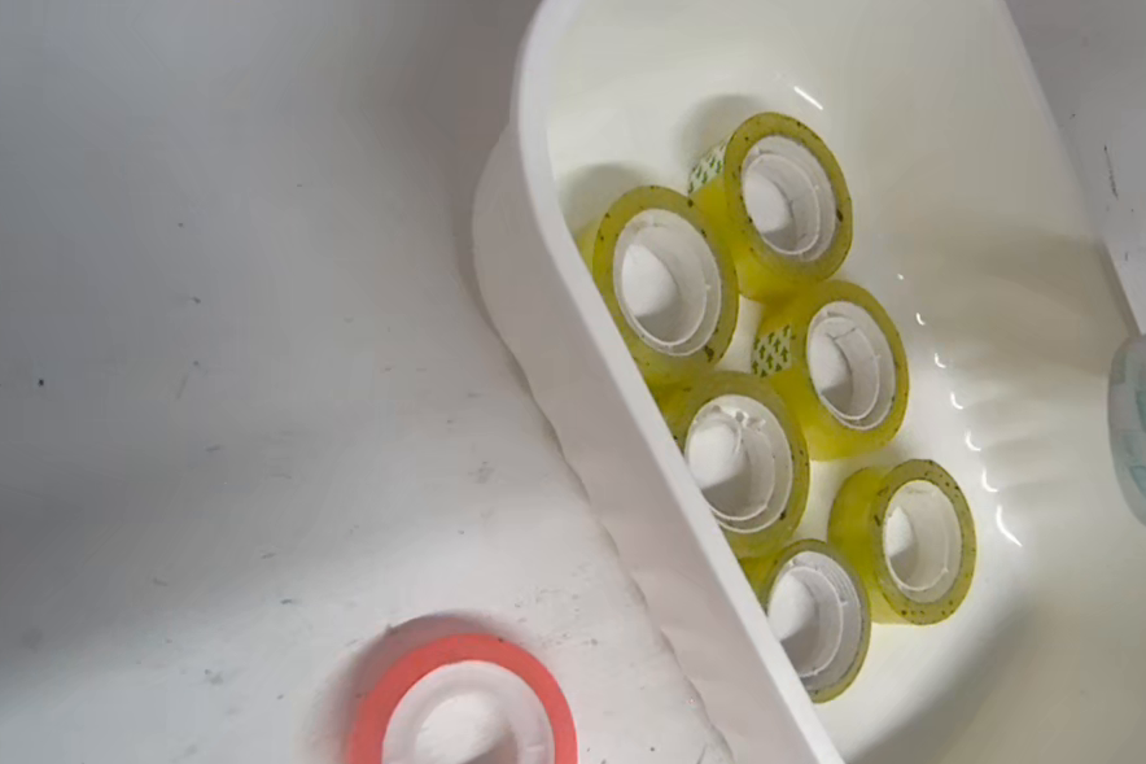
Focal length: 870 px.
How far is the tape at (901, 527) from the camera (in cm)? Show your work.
Actual size ≈ 5.1 cm
Opposite edges: (869, 469), (951, 614)
Apparent size = √((951 − 869)² + (614 − 469)²) = 167 px
Depth = focal length × actual size / apparent size = 870 × 5.1 / 167 = 26.6 cm
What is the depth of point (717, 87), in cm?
26.2
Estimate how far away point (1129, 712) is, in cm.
27.5
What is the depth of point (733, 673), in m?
0.202
